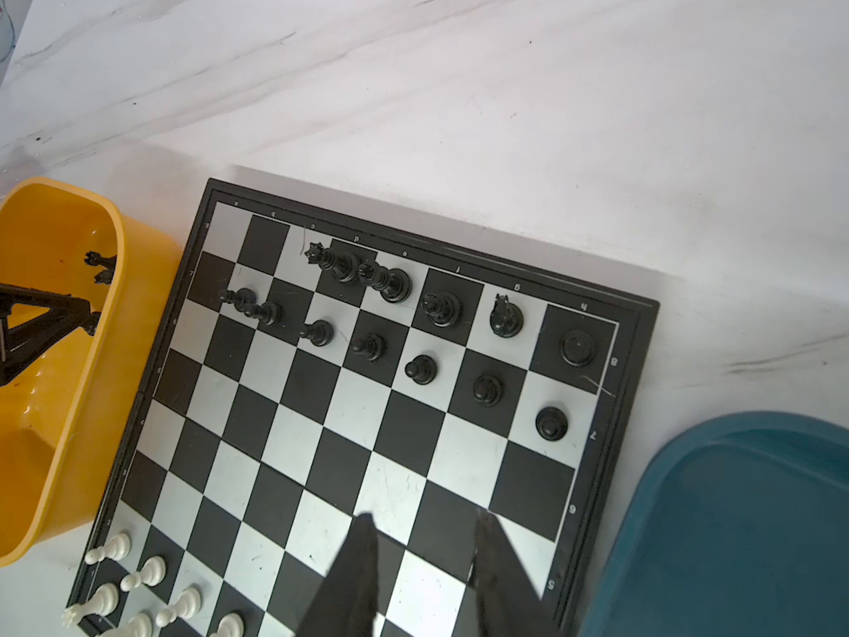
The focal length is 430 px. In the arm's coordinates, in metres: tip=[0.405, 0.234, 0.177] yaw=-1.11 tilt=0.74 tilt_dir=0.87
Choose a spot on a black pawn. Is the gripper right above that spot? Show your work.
Black pawn: pixel (422, 369)
Spot straight below the gripper: (509, 448)
Gap right in the picture ≈ -0.043 m
Gap up in the picture ≈ 0.039 m
Picture right, in the arm's axes = (cos(yaw), sin(yaw)) = (cos(-1.11), sin(-1.11)) = (0.445, -0.896)
Picture up, in the arm's axes = (-sin(yaw), cos(yaw)) = (0.896, 0.445)
Move = gap right × picture right + gap up × picture up = -0.043 × (0.445, -0.896) + 0.039 × (0.896, 0.445) = (0.016, 0.056) m
Goal = tip + move = (0.405, 0.234) + (0.016, 0.056) = (0.421, 0.290) m
Length of the move = √(0.016² + 0.056²) = 0.058 m
Lined up (within 0.02 m)? 0.058 ≥ 0.02, so no
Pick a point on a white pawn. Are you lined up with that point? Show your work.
White pawn: pixel (152, 572)
Spot straight below the gripper: (509, 448)
Gap right in the picture ≈ -0.237 m
Gap up in the picture ≈ -0.081 m
Picture right, in the arm's axes = (cos(yaw), sin(yaw)) = (cos(-1.11), sin(-1.11)) = (0.445, -0.896)
Picture up, in the arm's axes = (-sin(yaw), cos(yaw)) = (0.896, 0.445)
Move = gap right × picture right + gap up × picture up = -0.237 × (0.445, -0.896) + (-0.081) × (0.896, 0.445) = (-0.178, 0.176) m
Goal = tip + move = (0.405, 0.234) + (-0.178, 0.176) = (0.227, 0.410) m
Length of the move = √((-0.178)² + 0.176²) = 0.250 m
Lined up (within 0.02 m)? 0.250 ≥ 0.02, so no
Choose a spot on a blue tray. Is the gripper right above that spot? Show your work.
Blue tray: pixel (812, 559)
Spot straight below the gripper: (509, 448)
Gap right in the picture ≈ 0.128 m
Gap up in the picture ≈ -0.041 m
Picture right, in the arm's axes = (cos(yaw), sin(yaw)) = (cos(-1.11), sin(-1.11)) = (0.445, -0.896)
Picture up, in the arm's axes = (-sin(yaw), cos(yaw)) = (0.896, 0.445)
Move = gap right × picture right + gap up × picture up = 0.128 × (0.445, -0.896) + (-0.041) × (0.896, 0.445) = (0.020, -0.133) m
Goal = tip + move = (0.405, 0.234) + (0.020, -0.133) = (0.425, 0.101) m
Length of the move = √(0.020² + (-0.133)²) = 0.134 m
Lined up (within 0.02 m)? 0.134 ≥ 0.02, so no
